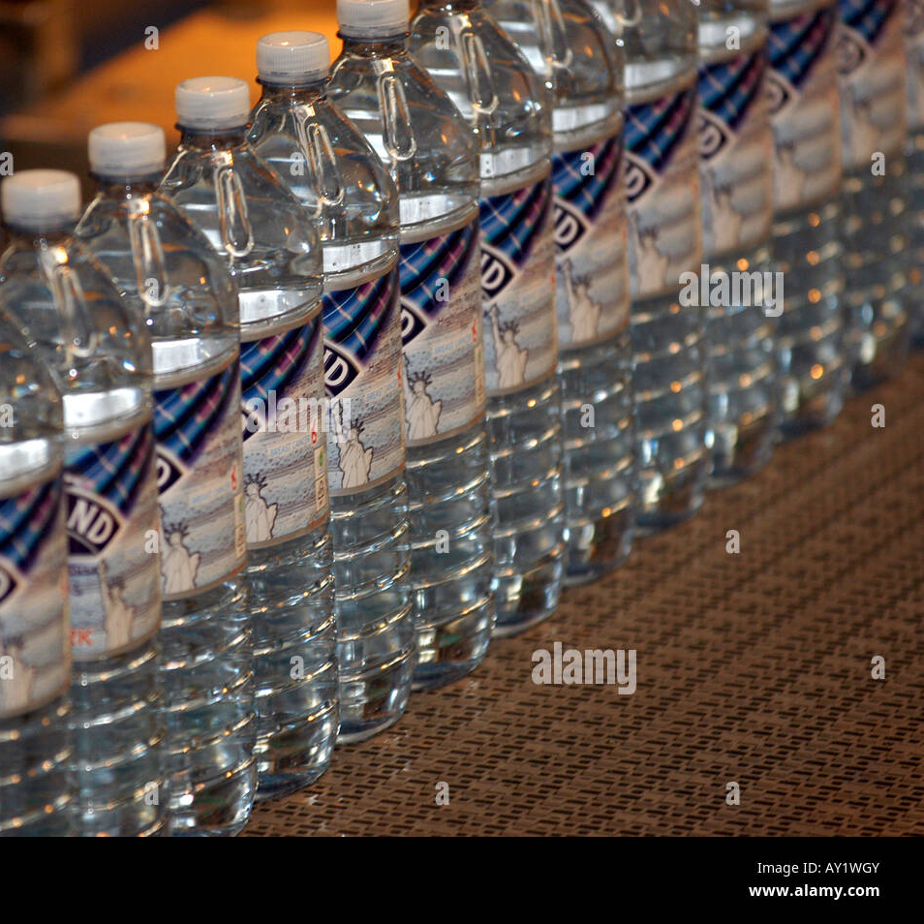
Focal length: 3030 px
- If I'm looking through this camera, how far away is the bottle label at pixel (22, 599)?
- 1.17 m
- How far into the scene is the plastic water bottle at pixel (273, 419), counting from the camera?
- 1.28 m
- I want to know how far point (803, 7) is from the camera.
- 1.61 m
- What's the camera's distance to point (755, 748)?
- 1.41 m
- Is point (542, 468) more than 3 m from where the picture was taken?
- no
- Estimate the true distance between the plastic water bottle at pixel (273, 419) and the bottle label at pixel (22, 599).
- 0.16 m
